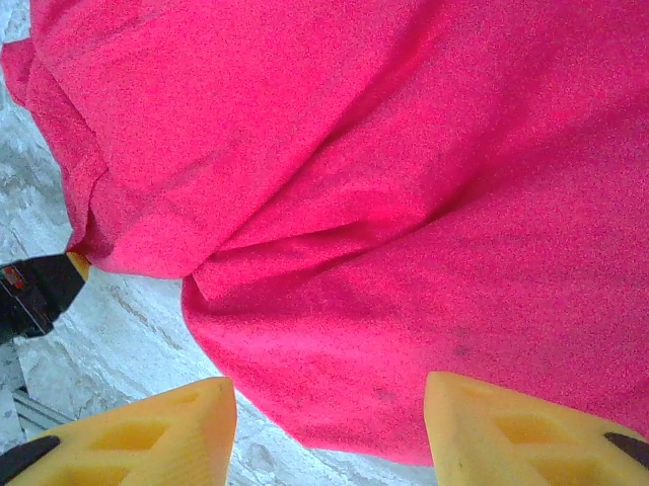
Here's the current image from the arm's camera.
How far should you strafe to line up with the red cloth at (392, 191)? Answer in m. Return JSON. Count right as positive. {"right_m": 0.034}
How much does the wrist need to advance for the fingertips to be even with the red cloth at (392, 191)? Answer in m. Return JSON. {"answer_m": 0.124}
